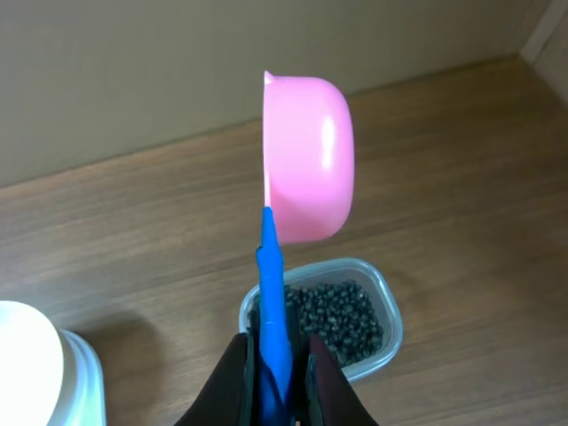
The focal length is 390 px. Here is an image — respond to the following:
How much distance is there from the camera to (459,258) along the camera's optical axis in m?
0.493

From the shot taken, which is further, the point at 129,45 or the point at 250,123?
the point at 250,123

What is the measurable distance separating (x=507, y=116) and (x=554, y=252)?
23.1cm

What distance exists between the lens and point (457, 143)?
58.1cm

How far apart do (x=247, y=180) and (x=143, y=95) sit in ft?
0.608

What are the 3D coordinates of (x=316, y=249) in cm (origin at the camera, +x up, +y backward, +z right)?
(-4.8, -50.9, 4.3)

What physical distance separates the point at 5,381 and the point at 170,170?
32.9cm

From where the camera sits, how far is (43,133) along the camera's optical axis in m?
0.525

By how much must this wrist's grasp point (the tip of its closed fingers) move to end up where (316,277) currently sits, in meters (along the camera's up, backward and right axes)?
(-0.037, -0.333, 0.037)

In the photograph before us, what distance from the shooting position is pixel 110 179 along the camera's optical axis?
1.911ft

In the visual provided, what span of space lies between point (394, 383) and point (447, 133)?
0.377m

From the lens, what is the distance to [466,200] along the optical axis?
0.533 meters

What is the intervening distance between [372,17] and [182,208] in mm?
375

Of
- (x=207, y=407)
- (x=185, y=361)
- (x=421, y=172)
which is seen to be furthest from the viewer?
(x=421, y=172)

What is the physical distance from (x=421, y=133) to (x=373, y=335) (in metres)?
0.331

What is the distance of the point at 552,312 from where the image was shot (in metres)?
0.454

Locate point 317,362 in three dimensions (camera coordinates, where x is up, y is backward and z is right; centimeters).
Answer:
(-2.9, -7.5, 0.7)

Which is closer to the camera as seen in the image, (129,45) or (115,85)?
(129,45)

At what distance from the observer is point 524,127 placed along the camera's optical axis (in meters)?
0.590

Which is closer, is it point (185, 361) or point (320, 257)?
point (185, 361)

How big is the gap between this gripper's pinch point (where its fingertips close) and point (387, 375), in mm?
385

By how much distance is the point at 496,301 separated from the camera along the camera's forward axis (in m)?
0.464

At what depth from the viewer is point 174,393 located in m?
0.433

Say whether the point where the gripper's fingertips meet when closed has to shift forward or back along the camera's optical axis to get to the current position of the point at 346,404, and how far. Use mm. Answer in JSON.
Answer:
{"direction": "back", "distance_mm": 33}

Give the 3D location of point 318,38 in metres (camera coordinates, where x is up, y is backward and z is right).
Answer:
(0.240, -0.527, 0.048)

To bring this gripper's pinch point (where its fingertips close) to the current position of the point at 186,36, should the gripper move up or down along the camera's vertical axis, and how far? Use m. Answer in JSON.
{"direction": "up", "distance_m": 0.252}

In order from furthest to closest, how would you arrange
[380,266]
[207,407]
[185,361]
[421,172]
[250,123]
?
[250,123]
[421,172]
[380,266]
[185,361]
[207,407]
